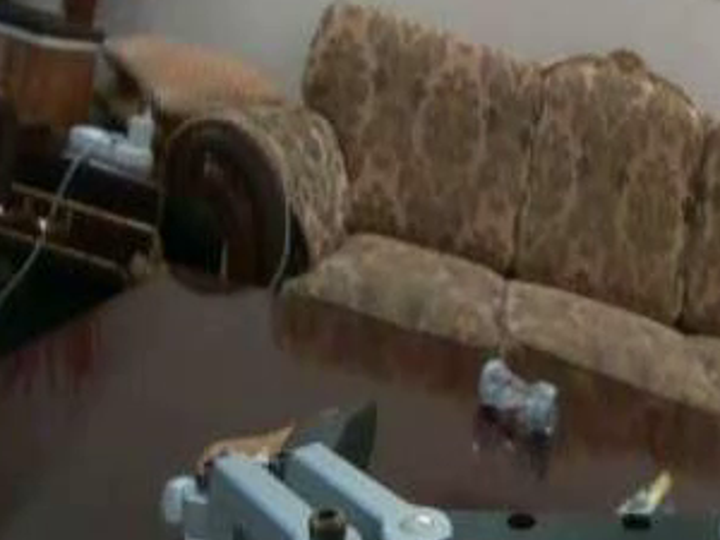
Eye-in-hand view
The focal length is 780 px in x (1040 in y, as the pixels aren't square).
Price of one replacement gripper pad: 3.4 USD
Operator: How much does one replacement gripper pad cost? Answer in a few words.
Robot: 3.4 USD
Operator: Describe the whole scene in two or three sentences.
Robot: A gripper reaches over a dark, shiny tabletop in what looks like a living room. A small pale object with two rounded ends sits on the table, and a few other small items lie near the gripper. Behind the table is an ornate sofa against a plain wall, with a white device and a cable off to the left.
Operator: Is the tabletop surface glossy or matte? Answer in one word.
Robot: Glossy
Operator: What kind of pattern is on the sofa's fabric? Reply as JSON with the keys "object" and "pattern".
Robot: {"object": "sofa", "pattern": "ornate damask-like"}
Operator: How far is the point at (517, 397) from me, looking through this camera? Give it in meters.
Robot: 1.22 m, roughly.
